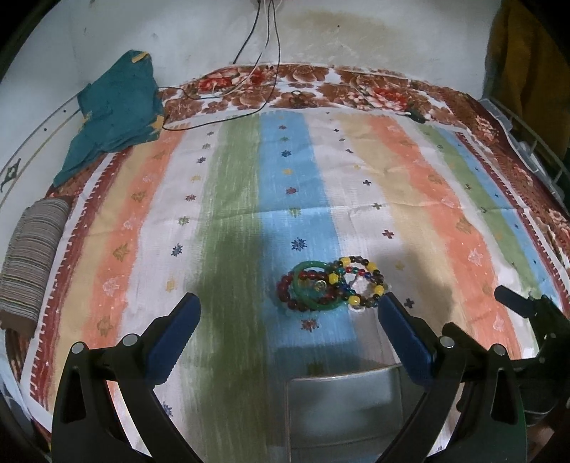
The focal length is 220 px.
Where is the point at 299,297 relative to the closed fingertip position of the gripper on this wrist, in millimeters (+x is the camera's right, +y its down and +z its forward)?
(13, 43, 136)

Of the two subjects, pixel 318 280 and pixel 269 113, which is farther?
pixel 269 113

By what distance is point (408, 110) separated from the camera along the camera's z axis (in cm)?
61.4

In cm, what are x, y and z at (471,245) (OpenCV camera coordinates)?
(34.5, 1.9, 30.8)

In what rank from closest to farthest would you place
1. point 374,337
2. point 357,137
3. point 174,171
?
point 374,337 < point 174,171 < point 357,137

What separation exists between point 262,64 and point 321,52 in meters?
0.25

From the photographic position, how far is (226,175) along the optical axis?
0.40 m

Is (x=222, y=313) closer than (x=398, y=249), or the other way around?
(x=222, y=313)

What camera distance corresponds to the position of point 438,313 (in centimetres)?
24.2

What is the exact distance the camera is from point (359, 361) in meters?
0.22

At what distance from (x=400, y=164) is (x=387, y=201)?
14.8 centimetres

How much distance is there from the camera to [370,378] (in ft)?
0.66

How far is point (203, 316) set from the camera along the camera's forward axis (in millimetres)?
247

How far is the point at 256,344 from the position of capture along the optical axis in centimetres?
23.1

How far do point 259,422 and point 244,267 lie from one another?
0.662 feet

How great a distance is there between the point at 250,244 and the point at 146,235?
7.37 inches

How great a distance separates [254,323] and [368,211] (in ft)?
0.81

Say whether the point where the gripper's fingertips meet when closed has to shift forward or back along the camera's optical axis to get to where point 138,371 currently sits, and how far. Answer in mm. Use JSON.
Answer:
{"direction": "back", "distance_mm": 79}

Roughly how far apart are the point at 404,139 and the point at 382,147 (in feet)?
0.35

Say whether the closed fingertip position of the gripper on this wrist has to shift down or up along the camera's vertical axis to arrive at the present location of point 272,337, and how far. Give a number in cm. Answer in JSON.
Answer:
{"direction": "down", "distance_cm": 8.6}

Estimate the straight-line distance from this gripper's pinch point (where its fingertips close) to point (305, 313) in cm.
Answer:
14.3

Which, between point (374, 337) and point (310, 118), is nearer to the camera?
point (374, 337)

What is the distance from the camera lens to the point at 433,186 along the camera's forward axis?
391 mm

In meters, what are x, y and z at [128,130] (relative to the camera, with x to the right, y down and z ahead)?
(-0.514, -0.336, 0.500)

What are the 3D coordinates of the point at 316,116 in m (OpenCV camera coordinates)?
(0.078, -0.337, 0.553)

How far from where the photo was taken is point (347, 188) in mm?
377

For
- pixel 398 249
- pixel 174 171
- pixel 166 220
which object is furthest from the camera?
pixel 174 171
